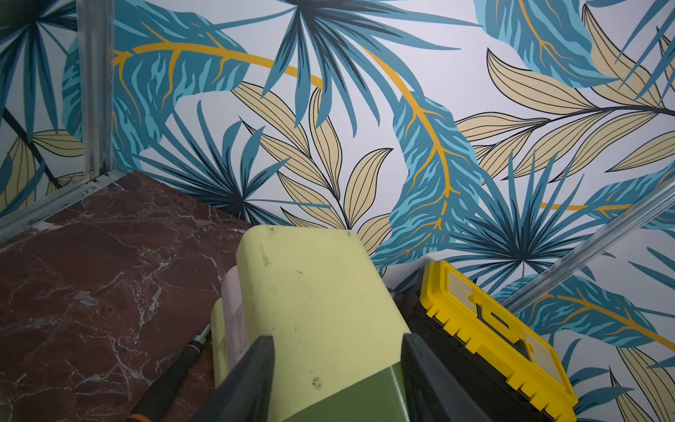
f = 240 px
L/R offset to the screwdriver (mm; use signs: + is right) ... -223
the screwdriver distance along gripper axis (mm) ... 93
